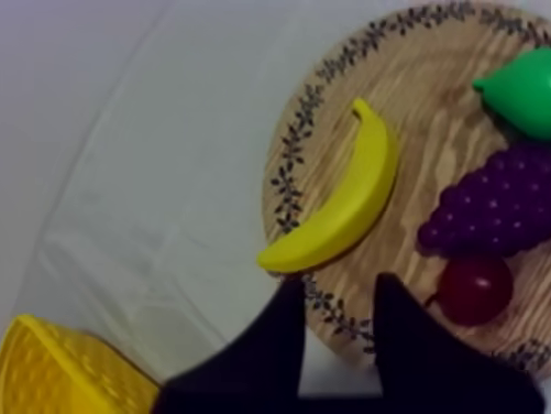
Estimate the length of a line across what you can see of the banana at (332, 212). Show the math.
Actual size ≈ 13.4 cm
Edges: (296, 272), (387, 126)
Size in the image = √((387 - 296)² + (272 - 126)²) = 172 px
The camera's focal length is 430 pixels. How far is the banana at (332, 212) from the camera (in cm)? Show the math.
Distance from the camera = focal length · actual size / size in the image = 430 · 13.4 / 172 = 33.5 cm
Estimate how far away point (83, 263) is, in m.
0.451
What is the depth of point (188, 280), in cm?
39.1
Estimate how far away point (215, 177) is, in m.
0.407
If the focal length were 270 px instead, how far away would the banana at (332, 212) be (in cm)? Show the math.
Distance from the camera = focal length · actual size / size in the image = 270 · 13.4 / 172 = 21.0 cm
